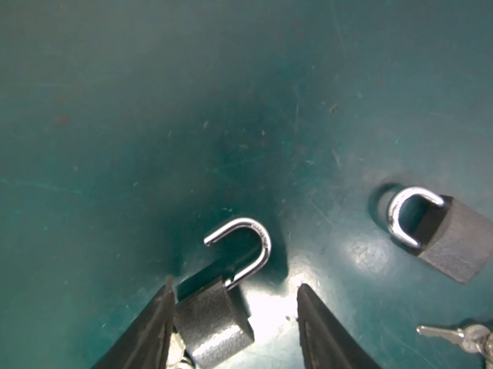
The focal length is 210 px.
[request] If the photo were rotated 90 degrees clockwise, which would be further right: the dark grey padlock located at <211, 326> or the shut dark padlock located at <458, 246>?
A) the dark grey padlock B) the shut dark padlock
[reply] B
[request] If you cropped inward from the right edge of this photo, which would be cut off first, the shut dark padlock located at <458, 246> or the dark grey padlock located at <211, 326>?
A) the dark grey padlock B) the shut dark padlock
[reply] B
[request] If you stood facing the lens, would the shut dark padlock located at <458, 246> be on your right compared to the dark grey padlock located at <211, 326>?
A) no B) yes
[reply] A
